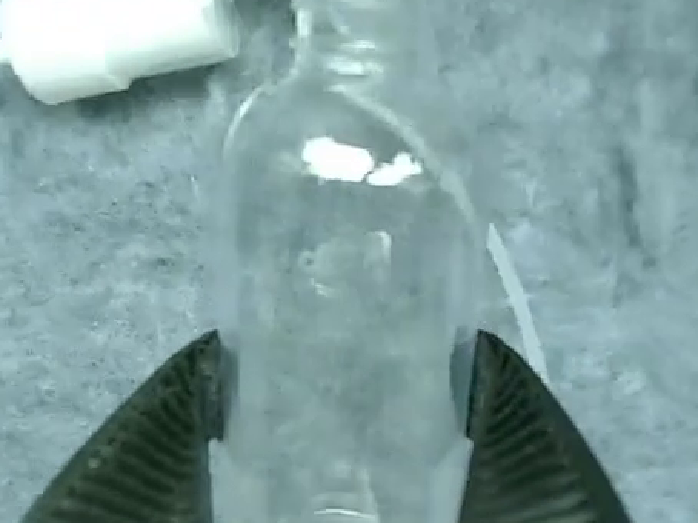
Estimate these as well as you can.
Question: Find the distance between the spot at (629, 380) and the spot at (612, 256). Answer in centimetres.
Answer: 3.0 cm

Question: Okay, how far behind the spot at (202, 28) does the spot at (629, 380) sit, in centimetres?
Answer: 2.3 cm

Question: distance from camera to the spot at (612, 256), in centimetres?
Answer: 14.9 cm

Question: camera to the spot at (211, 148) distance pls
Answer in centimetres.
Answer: 15.3 cm

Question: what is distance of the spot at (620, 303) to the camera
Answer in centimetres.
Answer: 15.2 cm

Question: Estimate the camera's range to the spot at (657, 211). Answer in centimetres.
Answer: 14.5 cm

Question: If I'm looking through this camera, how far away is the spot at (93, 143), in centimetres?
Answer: 15.6 cm

